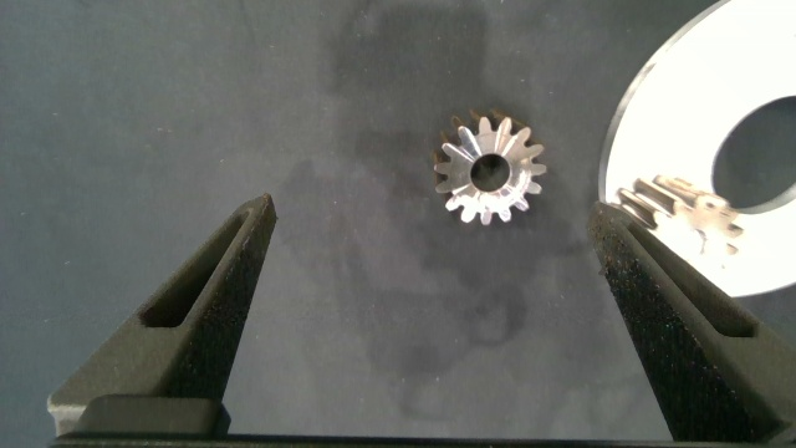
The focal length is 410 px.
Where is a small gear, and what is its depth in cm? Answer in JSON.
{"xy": [490, 171], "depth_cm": 15.7}
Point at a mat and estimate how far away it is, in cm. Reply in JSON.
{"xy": [185, 100], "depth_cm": 16.4}
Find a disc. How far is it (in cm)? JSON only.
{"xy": [647, 137], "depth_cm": 16.4}
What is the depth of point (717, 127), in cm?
16.3
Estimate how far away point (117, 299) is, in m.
0.202
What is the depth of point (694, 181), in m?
0.171
